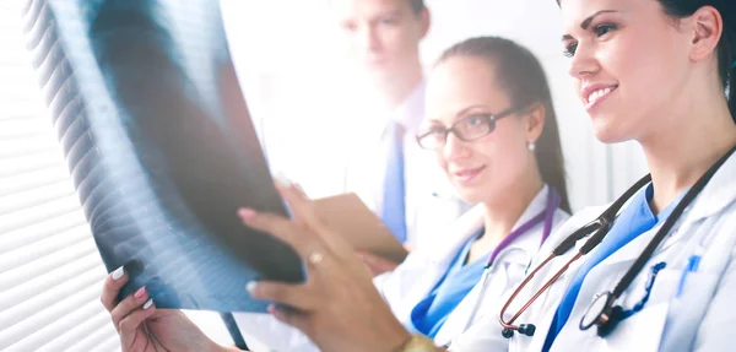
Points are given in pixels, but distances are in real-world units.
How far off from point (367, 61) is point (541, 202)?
0.36 meters

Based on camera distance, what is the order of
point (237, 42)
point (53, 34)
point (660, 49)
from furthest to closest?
1. point (237, 42)
2. point (53, 34)
3. point (660, 49)

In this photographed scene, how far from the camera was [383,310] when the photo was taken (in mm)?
964

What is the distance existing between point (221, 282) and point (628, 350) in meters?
0.59

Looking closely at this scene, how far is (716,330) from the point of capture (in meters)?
0.65

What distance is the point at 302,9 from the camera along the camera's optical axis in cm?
104

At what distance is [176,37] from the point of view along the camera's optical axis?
862 mm

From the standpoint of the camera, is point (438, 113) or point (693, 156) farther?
point (438, 113)

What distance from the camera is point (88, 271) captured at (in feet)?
4.55

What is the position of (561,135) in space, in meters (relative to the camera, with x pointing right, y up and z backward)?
(0.28, 0.06, -0.88)

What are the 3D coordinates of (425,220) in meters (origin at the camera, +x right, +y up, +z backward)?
(0.09, -0.07, -1.00)

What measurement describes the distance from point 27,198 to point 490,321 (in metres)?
0.95

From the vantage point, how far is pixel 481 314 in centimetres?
91

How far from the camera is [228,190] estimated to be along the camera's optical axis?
90 centimetres

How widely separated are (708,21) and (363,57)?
50 cm

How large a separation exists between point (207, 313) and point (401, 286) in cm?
35

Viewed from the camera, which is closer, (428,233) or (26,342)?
(428,233)

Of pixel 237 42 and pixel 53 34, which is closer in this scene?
pixel 53 34

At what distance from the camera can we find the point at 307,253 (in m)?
0.93

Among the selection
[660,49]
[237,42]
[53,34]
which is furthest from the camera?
[237,42]

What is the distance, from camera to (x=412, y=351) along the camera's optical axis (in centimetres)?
93

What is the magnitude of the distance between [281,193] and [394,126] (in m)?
0.22

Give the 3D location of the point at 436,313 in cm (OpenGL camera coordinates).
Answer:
(11, -22, -97)
